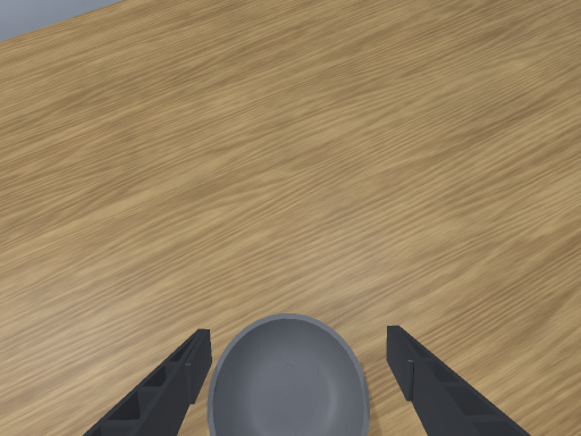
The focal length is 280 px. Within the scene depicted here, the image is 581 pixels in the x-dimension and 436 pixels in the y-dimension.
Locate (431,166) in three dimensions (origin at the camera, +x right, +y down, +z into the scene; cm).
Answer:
(11.2, -4.1, 22.4)

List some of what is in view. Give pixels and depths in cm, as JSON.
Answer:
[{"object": "bowl", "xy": [288, 382], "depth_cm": 16.4}]

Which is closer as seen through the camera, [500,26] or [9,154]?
[9,154]

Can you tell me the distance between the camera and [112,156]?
0.252 meters

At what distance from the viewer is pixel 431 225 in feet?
0.666

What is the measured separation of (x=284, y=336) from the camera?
0.170 metres

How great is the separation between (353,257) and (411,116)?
140 millimetres

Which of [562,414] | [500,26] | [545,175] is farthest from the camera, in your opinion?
[500,26]

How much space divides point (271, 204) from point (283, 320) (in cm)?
9.0

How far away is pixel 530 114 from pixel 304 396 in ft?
0.926

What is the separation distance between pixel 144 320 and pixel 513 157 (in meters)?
0.298

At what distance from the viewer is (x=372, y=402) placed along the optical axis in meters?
0.160

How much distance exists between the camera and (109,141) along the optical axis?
0.851ft

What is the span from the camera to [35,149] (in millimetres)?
262

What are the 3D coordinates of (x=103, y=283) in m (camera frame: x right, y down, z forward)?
(-0.133, 0.047, 0.202)

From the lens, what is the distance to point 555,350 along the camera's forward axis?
0.541 ft

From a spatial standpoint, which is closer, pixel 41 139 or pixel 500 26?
pixel 41 139

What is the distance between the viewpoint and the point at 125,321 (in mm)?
189
